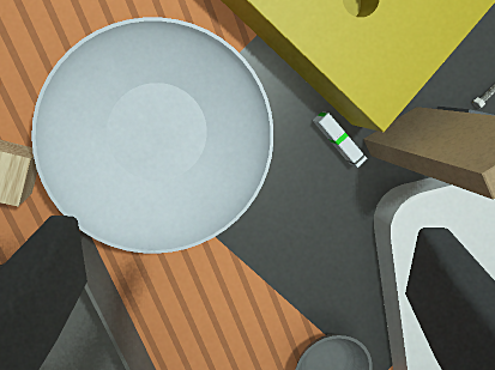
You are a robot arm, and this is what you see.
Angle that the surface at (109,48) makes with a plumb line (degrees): 43
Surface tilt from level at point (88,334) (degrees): 0
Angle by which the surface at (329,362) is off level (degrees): 0
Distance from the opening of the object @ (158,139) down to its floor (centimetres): 4.5
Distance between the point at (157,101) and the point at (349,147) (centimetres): 17.4
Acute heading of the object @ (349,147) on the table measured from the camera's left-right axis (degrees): 48
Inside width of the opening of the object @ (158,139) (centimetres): 17.5
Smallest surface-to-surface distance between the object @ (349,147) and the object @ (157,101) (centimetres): 5.6
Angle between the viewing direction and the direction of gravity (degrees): 19
